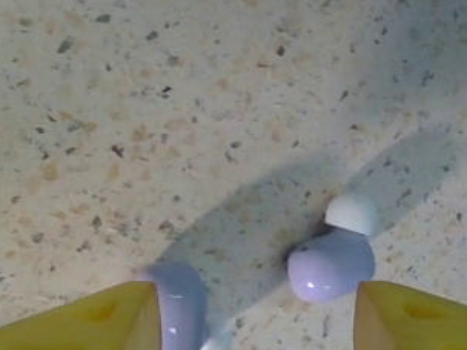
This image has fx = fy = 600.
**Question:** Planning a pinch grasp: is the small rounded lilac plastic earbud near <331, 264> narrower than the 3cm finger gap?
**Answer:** Yes

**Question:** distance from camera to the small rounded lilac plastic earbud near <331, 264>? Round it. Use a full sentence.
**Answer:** The z-distance from the camera to the small rounded lilac plastic earbud near <331, 264> is 0.13m.

